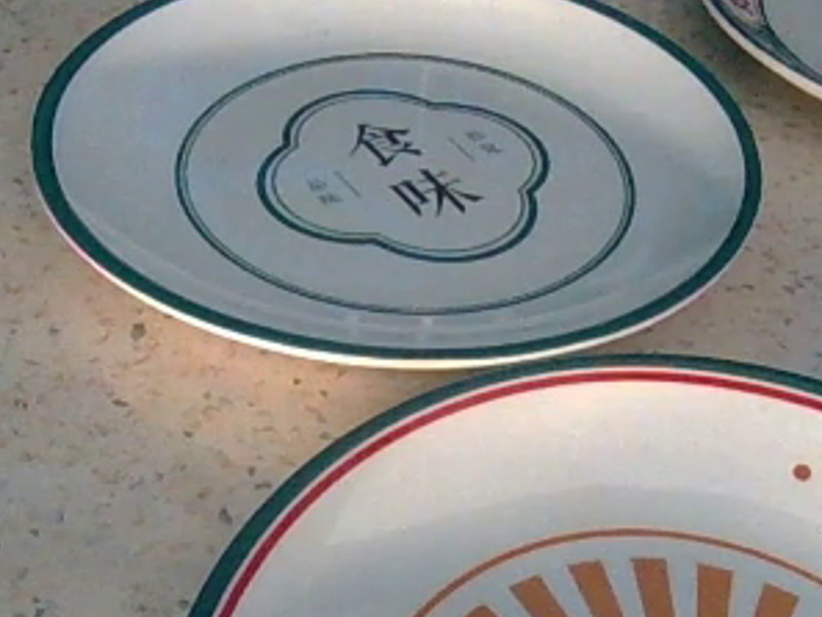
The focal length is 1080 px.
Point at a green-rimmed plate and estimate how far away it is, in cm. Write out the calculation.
Position in the image: (352, 161)
Edge pixels: (33, 144), (757, 180)
Span in pixels = sqrt((757 - 33)**2 + (180 - 144)**2) = 725 px
Actual span ~ 17.4 cm
Depth = focal length * actual span / span in pixels = 1080 * 17.4 / 725 = 25.9 cm
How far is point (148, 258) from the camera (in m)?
0.24
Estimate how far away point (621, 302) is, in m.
0.24
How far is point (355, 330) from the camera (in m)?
0.23
